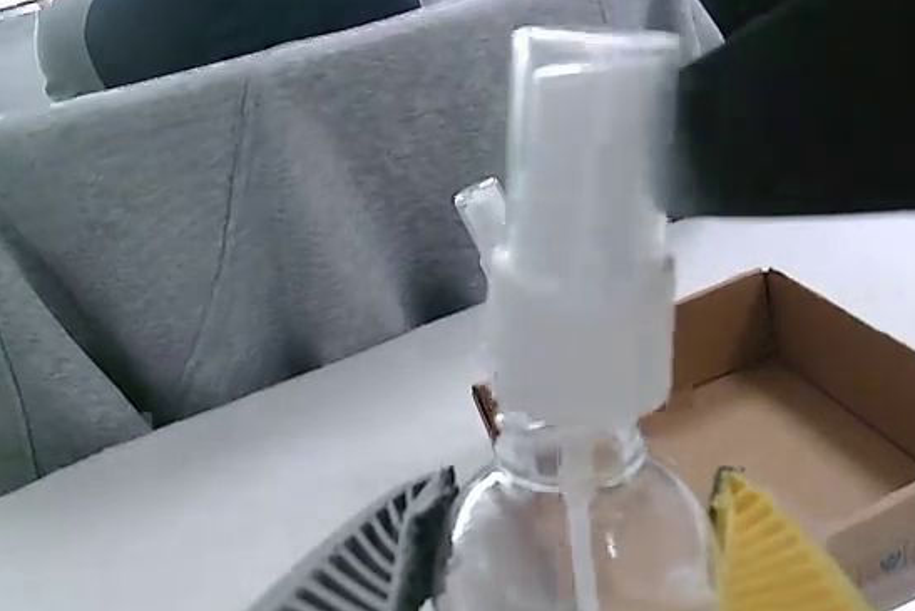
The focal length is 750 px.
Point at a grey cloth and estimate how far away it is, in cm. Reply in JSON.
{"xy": [228, 226], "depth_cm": 42.7}
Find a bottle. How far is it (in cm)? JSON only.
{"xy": [574, 595], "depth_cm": 10.3}
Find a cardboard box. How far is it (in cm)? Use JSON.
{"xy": [894, 457], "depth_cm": 30.3}
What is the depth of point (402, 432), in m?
0.40
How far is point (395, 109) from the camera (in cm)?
43.0
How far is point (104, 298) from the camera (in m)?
0.44
